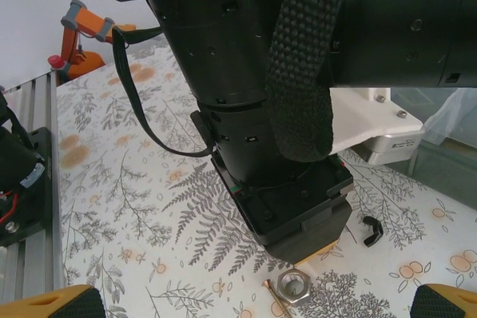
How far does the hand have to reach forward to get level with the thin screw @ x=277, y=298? 0.103m
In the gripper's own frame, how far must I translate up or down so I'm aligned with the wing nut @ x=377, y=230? Down 0.066m
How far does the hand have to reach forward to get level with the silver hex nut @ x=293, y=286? 0.110m
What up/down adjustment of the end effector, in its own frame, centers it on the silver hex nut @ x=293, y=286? Down 0.101m
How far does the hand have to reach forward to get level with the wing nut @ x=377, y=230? 0.132m
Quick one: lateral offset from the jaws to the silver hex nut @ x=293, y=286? Right 0.027m
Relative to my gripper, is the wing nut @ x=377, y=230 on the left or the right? Right
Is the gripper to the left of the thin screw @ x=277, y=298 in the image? Yes
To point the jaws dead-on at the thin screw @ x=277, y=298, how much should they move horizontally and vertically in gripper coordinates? Right 0.015m; down 0.106m
